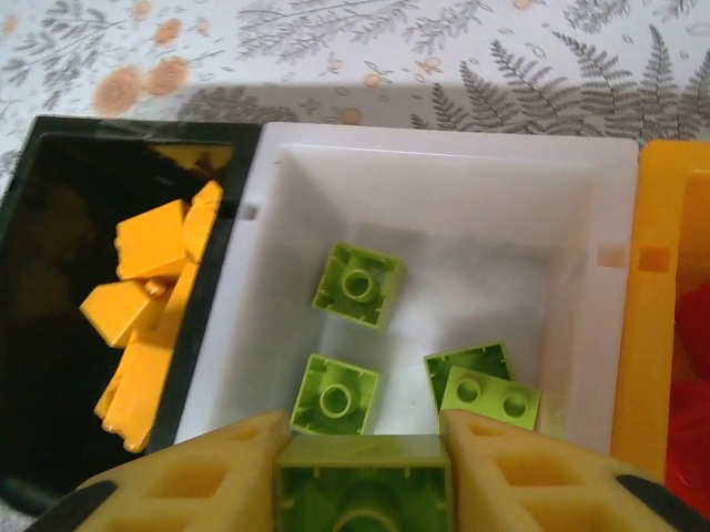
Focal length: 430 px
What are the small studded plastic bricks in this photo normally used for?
Building toy models
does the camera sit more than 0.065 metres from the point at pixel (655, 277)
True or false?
True.
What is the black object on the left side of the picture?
An open bin
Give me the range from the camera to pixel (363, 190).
Judging by eye, pixel (363, 190) is 0.17 metres from the camera.
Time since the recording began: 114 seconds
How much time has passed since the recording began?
114 seconds
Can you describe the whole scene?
A gripper with yellow fingers holds a green toy brick over a white bin with more green bricks inside. A black bin with yellow-orange bricks is on the left, and a yellow-orange bin with red items is partly visible on the right. The bins rest on a light surface patterned with ferns and flowers.
